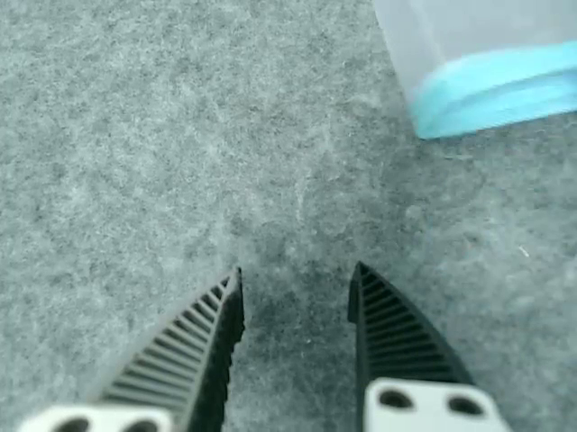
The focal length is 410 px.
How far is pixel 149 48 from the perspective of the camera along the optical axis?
185mm

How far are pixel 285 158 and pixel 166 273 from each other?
0.07 metres

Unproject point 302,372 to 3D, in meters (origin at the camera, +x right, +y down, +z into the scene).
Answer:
(0.006, 0.056, 0.144)

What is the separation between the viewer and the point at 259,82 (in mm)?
175

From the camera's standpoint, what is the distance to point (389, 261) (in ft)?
0.50

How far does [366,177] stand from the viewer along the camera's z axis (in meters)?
0.16

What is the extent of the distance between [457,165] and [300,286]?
0.258 ft

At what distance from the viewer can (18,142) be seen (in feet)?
0.57

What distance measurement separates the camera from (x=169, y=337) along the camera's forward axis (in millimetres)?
99

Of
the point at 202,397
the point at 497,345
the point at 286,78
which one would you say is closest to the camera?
the point at 202,397

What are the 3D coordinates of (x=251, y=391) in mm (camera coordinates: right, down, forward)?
(-12, 62, 143)

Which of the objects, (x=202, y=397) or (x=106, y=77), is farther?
(x=106, y=77)

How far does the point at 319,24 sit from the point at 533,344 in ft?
0.51

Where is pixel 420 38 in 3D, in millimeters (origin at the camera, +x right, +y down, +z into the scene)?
(59, -78, 180)

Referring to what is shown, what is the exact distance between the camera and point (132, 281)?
15.6 centimetres

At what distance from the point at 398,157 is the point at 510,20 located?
8.6 centimetres

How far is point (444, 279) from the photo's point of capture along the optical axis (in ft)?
0.49

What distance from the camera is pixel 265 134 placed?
0.554ft

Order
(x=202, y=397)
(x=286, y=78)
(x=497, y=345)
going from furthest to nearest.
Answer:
(x=286, y=78) > (x=497, y=345) > (x=202, y=397)

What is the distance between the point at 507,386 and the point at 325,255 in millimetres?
76

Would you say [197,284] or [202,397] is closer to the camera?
[202,397]

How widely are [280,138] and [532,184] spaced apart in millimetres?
100

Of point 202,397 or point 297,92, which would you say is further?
point 297,92
